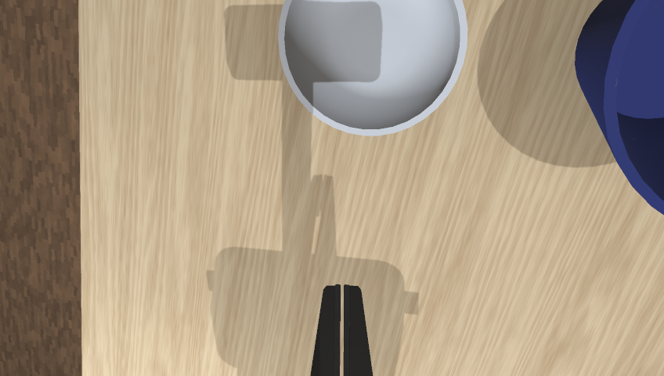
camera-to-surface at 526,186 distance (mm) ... 233
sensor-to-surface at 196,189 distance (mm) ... 281
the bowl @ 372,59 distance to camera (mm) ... 228
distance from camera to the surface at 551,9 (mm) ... 206
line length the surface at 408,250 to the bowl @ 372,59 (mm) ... 104
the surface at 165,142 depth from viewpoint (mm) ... 276
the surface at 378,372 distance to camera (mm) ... 292
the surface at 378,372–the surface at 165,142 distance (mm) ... 190
